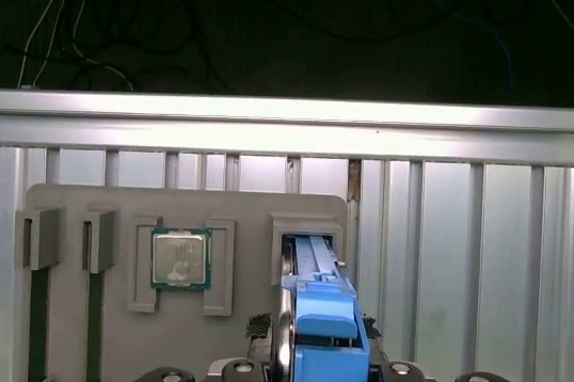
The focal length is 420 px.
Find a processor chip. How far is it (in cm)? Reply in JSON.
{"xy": [181, 258], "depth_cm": 25.6}
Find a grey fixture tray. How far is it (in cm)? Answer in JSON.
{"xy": [91, 207], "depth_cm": 26.5}
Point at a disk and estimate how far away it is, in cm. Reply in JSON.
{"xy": [323, 331], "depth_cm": 12.0}
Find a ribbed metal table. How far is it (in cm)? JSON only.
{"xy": [464, 223], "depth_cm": 27.4}
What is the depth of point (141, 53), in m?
1.114
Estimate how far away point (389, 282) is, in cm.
27.5
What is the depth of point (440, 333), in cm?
27.4
